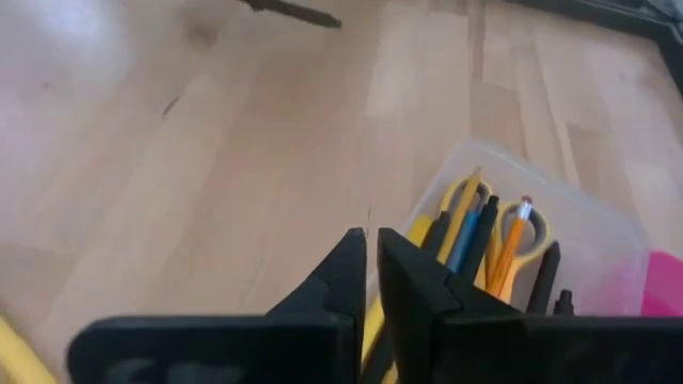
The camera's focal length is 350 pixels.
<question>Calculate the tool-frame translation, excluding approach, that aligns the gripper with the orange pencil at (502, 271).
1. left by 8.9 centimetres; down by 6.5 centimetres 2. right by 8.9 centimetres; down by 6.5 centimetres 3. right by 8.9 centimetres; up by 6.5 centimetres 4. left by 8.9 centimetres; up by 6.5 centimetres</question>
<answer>2</answer>
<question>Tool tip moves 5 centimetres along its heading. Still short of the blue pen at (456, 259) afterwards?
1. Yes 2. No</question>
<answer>1</answer>
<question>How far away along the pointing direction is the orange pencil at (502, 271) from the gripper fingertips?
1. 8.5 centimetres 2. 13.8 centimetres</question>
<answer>1</answer>
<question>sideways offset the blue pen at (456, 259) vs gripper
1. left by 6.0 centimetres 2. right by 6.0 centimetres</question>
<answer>2</answer>
